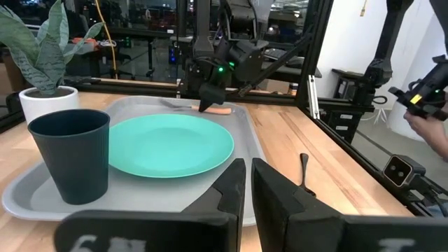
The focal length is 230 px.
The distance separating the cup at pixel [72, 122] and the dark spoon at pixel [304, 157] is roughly 41 cm.
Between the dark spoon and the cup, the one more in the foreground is the cup.
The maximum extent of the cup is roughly 12 cm.
